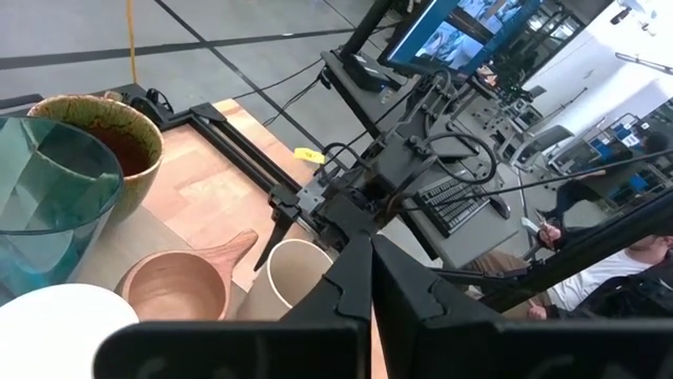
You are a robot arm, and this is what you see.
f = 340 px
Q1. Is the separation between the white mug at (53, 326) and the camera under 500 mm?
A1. Yes.

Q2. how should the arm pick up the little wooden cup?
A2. Grip it by the wooden handle sticking out of its side and keep it level in case there's anything in it.

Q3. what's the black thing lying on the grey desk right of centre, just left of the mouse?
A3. It's a computer keyboard.

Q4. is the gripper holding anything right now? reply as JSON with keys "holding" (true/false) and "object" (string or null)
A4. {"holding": false, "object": null}

